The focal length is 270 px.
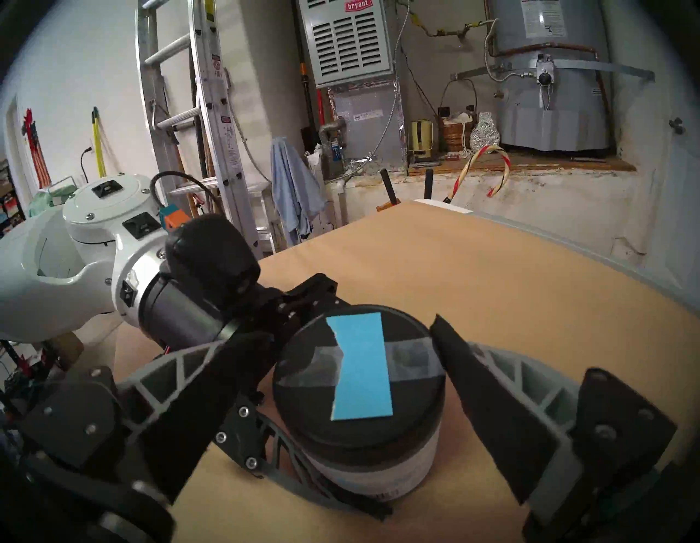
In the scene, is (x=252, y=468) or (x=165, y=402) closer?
(x=165, y=402)

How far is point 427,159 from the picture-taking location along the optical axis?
1370 millimetres

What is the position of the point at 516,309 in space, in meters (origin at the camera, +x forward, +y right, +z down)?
(0.216, 0.148, 0.038)

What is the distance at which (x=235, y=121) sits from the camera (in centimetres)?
130.9

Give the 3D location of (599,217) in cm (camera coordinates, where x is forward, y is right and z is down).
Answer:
(108.9, 123.8, -23.1)

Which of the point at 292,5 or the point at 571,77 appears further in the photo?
the point at 292,5

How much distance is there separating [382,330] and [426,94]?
1.934 metres

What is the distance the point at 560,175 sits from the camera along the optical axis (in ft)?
3.467

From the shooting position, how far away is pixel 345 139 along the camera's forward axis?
142.2 cm

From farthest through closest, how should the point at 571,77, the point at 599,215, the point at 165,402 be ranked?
the point at 599,215 > the point at 571,77 > the point at 165,402

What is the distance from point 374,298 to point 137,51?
152.7 centimetres

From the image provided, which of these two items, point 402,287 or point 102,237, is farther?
point 402,287

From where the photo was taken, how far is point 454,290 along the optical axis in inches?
9.87

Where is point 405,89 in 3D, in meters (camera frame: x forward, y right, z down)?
(1.441, 0.345, -1.015)

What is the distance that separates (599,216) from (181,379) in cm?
165.6

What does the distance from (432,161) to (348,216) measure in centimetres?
52.5

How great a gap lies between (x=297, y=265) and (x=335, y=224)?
1155mm

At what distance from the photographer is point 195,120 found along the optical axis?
50.40 inches

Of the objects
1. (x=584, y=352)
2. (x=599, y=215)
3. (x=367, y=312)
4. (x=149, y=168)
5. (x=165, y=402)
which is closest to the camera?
(x=165, y=402)

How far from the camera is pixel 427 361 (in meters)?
0.095

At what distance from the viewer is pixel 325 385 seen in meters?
0.093

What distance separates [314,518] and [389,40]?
1390 mm

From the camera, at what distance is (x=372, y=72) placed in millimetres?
1074
